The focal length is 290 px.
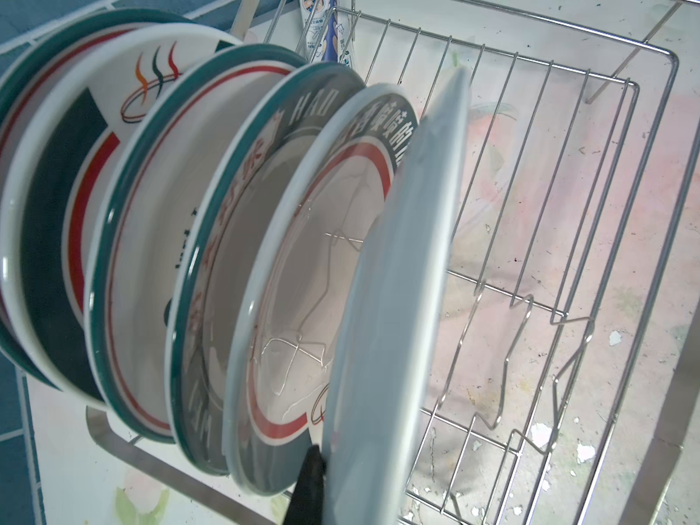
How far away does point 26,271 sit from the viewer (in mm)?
96

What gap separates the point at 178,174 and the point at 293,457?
0.468ft

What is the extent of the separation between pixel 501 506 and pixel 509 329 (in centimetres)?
13.9

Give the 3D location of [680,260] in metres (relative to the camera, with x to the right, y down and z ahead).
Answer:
(0.283, 0.000, 0.275)

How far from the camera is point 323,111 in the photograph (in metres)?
0.122

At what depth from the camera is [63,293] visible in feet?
0.357

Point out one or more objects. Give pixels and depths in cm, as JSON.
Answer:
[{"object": "dish rack", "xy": [558, 204], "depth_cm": 28.7}, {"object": "zigzag dividers", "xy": [514, 303], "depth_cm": 27.3}]

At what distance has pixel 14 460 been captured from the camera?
28.9 cm

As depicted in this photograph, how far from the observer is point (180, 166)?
10.6 centimetres

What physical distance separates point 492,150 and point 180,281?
30.3cm

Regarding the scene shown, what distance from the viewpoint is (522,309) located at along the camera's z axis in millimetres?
272

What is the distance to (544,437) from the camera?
25.4 cm

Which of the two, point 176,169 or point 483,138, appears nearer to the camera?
point 176,169

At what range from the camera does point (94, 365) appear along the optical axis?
88 millimetres

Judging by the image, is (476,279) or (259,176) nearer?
(259,176)

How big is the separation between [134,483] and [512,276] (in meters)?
0.408

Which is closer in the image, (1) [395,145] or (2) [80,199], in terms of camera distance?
(2) [80,199]

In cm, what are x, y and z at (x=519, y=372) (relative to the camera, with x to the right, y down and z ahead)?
(14.8, 9.1, 26.3)
